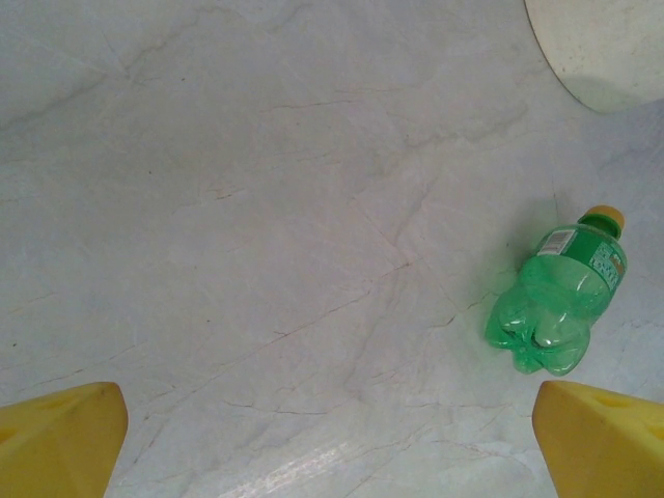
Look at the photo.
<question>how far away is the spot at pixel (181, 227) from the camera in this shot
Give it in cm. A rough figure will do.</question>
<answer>20 cm</answer>
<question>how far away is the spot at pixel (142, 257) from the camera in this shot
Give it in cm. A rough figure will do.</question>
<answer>19 cm</answer>
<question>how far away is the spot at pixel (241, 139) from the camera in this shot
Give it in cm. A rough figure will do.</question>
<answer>22 cm</answer>
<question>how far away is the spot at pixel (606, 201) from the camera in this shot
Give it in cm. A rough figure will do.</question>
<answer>41 cm</answer>
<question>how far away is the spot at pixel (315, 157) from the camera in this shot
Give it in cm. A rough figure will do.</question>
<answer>24 cm</answer>
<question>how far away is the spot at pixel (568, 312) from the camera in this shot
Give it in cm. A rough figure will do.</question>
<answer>26 cm</answer>
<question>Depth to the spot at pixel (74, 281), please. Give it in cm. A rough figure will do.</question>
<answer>17 cm</answer>
